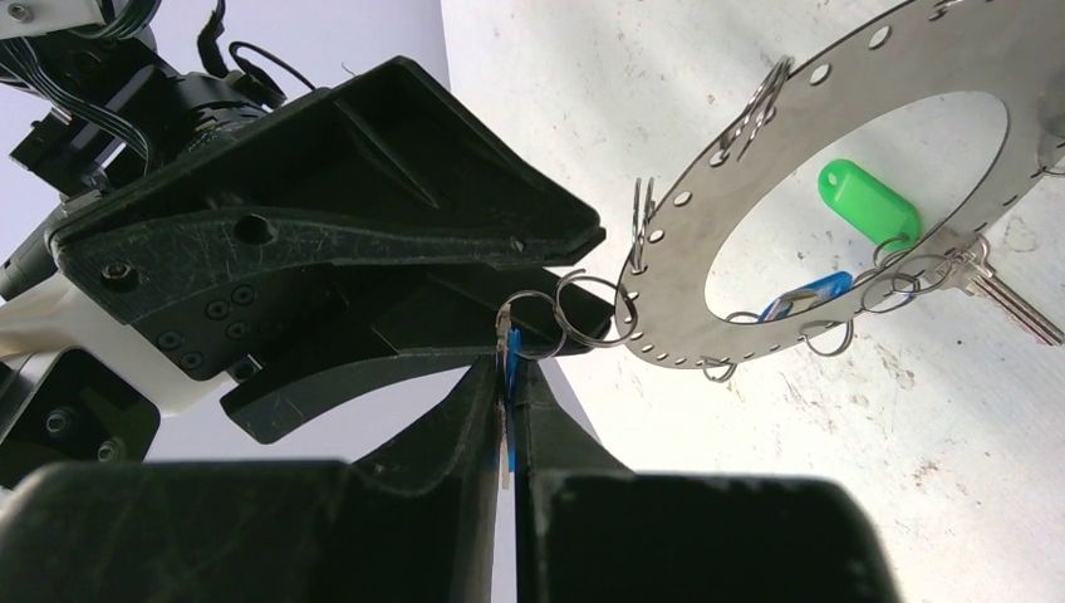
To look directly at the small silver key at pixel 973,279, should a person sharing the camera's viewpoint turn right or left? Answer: Right.
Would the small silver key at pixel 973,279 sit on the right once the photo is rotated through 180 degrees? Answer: No.
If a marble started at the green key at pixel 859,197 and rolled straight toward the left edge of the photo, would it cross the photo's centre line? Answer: Yes.
